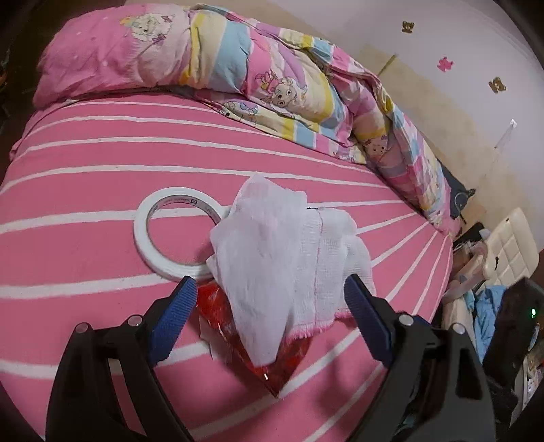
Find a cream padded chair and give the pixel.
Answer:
(506, 245)

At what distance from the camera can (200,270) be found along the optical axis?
0.559 ft

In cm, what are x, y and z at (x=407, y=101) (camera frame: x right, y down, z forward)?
(119.9, -105.4, 131.8)

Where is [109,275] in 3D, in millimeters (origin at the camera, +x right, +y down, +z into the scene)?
(-131, 43, 130)

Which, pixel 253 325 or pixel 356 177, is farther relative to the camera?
pixel 356 177

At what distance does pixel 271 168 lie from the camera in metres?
0.348

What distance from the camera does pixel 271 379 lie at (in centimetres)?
11.6

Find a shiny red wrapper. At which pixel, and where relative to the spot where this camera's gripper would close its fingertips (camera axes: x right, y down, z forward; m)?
(277, 377), offset (0.005, 0.075, -0.012)

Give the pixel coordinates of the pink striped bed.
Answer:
(85,272)

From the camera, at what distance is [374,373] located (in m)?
0.186

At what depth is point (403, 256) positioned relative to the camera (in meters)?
0.412

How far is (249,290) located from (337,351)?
14.5 cm

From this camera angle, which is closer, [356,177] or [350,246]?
[350,246]

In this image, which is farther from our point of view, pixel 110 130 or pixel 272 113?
pixel 272 113

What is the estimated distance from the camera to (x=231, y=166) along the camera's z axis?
298mm

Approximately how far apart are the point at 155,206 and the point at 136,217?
2.5 cm

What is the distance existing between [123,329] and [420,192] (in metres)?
0.913

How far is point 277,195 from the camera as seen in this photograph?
0.173 m

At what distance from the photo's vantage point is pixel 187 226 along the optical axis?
200mm

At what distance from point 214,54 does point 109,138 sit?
0.267 m
